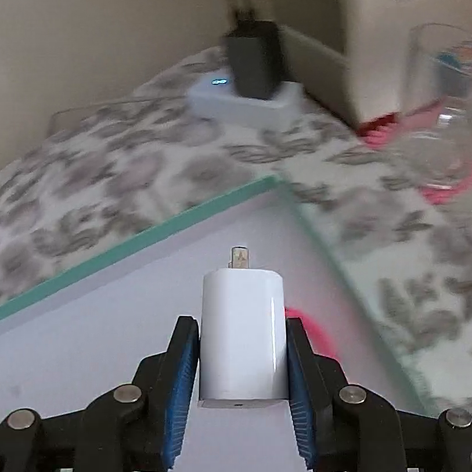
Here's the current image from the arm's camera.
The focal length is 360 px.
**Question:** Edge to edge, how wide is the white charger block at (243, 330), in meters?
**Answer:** 0.024

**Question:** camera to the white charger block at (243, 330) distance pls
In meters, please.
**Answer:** 0.098

